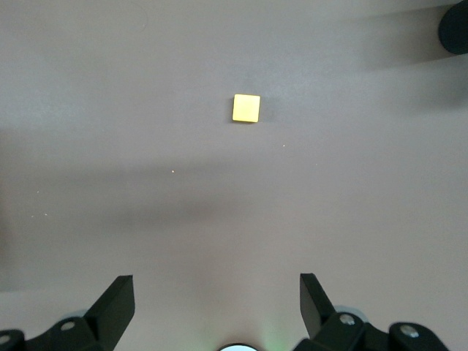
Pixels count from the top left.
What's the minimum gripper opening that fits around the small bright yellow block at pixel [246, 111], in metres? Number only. 0.049
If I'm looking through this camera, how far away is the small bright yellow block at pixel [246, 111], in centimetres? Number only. 54.4
